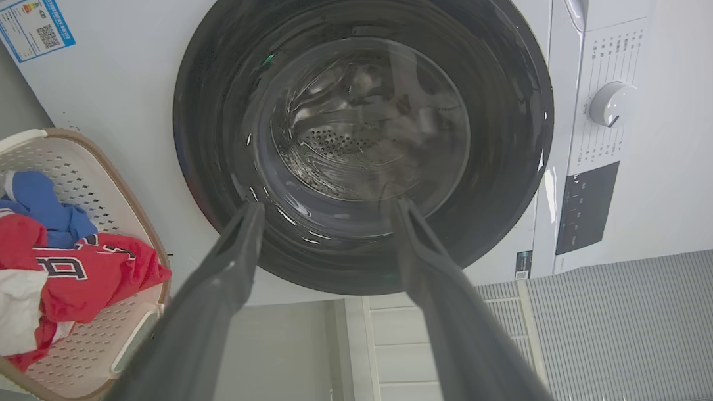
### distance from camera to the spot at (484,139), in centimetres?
43.3 centimetres from the camera.

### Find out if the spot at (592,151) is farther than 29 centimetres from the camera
Yep

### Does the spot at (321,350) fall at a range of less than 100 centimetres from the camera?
Nope

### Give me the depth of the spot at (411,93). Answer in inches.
Maybe 17.4 inches.

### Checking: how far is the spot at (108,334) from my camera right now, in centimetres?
Roughly 44.4 centimetres from the viewpoint.

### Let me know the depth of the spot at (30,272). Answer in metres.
0.328 metres.

